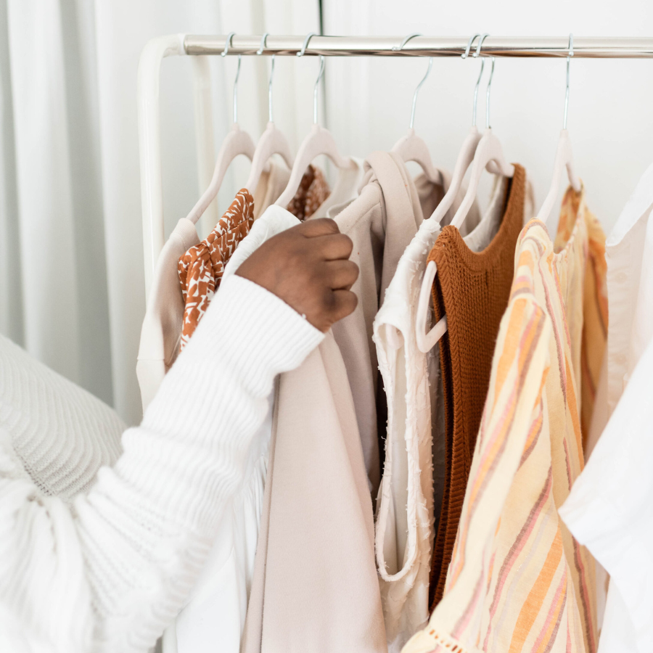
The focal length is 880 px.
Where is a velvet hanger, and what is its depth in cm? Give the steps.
Pixel: (478, 160)
Opposite edges: (421, 350), (487, 34)
Size in the image = √((487 - 421)² + (350 - 34)²) = 323 px
True size ≈ 26.0 cm
Depth = focal length × true size / size in the image = 880 × 26.0 / 323 = 70.8 cm
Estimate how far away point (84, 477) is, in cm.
66.9
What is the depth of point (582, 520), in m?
0.545
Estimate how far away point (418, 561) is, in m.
0.654
